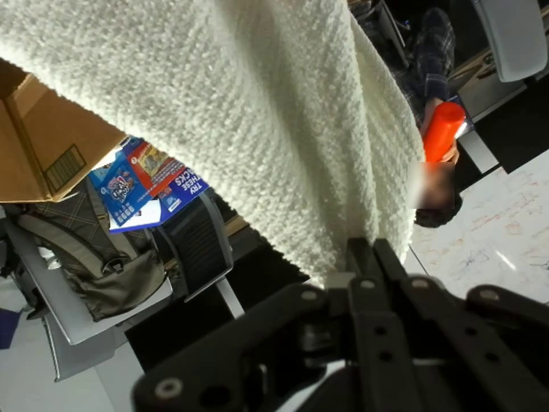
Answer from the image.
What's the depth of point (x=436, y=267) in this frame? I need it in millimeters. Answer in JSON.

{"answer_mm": 2801}

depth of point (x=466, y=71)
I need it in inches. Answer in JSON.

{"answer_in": 86.5}

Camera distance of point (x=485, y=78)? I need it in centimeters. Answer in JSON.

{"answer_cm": 243.4}

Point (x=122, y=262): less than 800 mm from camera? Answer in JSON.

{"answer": false}

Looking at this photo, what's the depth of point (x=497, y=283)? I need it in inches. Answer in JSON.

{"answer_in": 104.8}

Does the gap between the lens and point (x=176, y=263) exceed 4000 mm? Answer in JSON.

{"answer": false}

